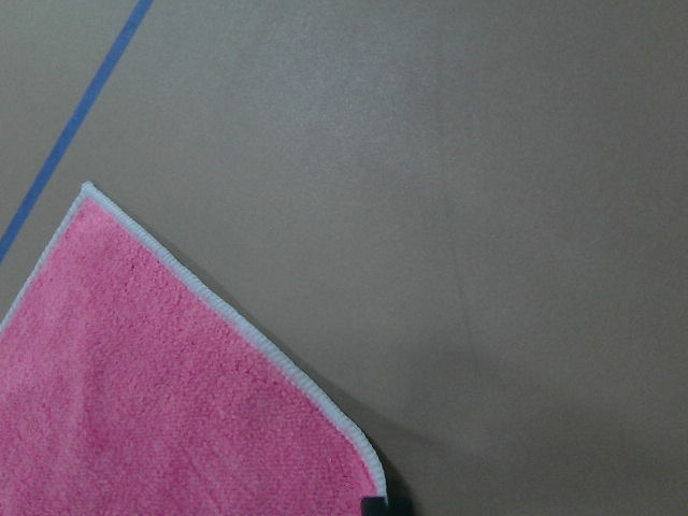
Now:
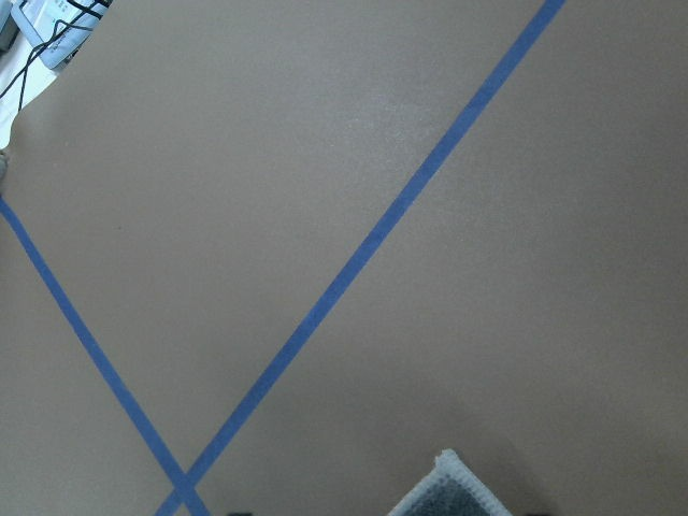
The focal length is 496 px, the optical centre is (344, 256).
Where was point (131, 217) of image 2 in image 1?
out of view
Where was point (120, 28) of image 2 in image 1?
out of view
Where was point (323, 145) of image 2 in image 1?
out of view
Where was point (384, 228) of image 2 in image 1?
[140, 16]
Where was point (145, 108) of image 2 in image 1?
out of view
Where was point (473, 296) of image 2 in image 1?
[215, 63]
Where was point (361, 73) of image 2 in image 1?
out of view
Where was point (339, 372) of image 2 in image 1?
[101, 163]
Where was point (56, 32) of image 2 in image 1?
out of view
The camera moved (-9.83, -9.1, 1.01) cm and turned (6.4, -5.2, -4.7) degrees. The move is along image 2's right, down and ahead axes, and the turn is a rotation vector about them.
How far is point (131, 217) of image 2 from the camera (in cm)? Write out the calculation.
Same point in image 1: out of view, so can't triangulate
Depth by eye: about 38.2 cm
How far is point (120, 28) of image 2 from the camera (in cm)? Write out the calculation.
Same point in image 1: out of view, so can't triangulate
Depth by eye: about 46.9 cm
